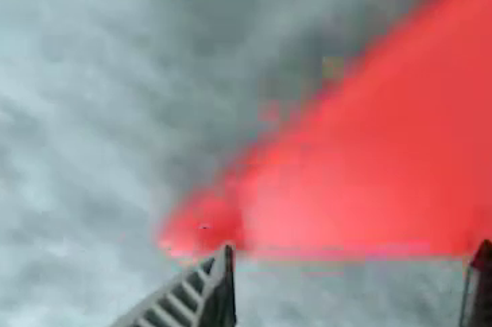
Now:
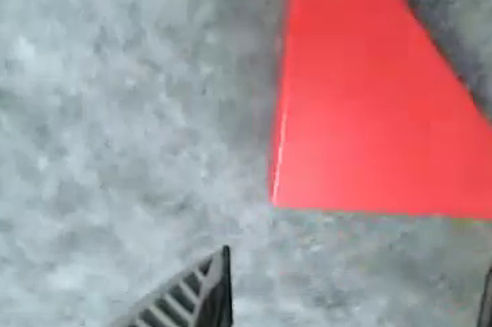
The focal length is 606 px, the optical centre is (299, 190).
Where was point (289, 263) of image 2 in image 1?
[284, 303]
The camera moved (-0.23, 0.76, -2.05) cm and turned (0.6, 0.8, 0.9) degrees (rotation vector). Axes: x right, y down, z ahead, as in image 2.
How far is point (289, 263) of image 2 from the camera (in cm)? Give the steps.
Match in image 1: (284, 303)
Lens distortion: small
Without the rotation = (284, 303) rotated by (-0.6, -0.8, -0.9) degrees = (277, 310)
Disparity in y = 310 - 263 = 47 px
Pixels from centre = 310 - 190 = 120 px
Depth = (focal length · move down - pixels from centre · move ahead) / disparity = (606 · 0.76 - 120 · (-2.05)) / 47 = (460.56 - (-246)) / 47 = 706.56 / 47 = 15.0 cm
